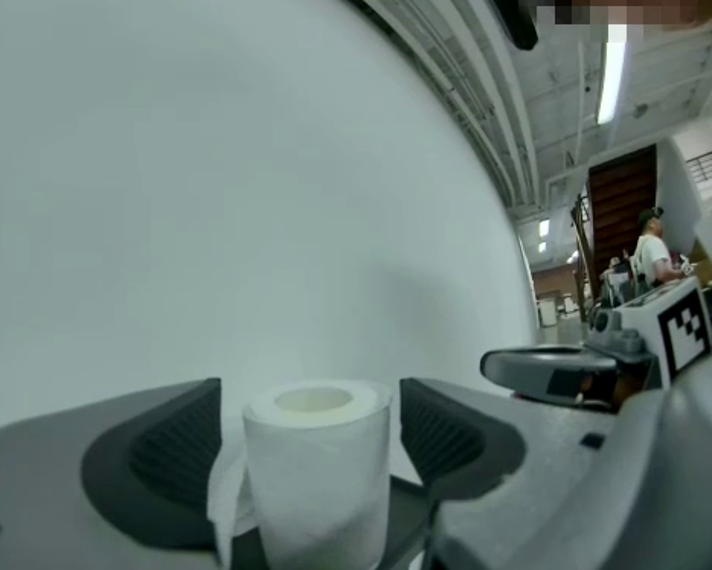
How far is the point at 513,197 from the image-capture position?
279.6 centimetres

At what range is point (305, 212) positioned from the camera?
0.183m

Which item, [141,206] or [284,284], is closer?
[141,206]

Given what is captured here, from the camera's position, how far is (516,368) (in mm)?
164

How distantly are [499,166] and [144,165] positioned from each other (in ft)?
9.043

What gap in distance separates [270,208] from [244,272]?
0.055m

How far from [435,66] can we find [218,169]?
1514mm

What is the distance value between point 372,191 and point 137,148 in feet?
0.794

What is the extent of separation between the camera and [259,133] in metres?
0.161

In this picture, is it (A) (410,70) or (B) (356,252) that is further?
(A) (410,70)

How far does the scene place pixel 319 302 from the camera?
0.176 meters

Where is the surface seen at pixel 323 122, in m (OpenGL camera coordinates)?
(-0.033, 0.190, -0.231)

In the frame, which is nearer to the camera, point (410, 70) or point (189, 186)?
point (189, 186)

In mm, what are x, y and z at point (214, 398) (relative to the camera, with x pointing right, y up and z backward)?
(-47, -40, -66)

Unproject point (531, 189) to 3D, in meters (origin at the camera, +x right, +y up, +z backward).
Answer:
(2.452, 1.249, -2.688)

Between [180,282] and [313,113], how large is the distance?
9.22 inches

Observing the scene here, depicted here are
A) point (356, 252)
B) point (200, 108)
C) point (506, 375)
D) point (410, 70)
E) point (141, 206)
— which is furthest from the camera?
point (410, 70)

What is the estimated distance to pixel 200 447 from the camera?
56 millimetres

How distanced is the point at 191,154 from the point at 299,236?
100 mm

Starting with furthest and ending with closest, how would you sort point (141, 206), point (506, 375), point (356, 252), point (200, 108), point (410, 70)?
point (410, 70) > point (356, 252) > point (506, 375) > point (200, 108) > point (141, 206)

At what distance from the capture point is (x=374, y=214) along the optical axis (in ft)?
0.864

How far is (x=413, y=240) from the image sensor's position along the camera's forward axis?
329 mm

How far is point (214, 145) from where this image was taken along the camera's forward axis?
0.422 feet
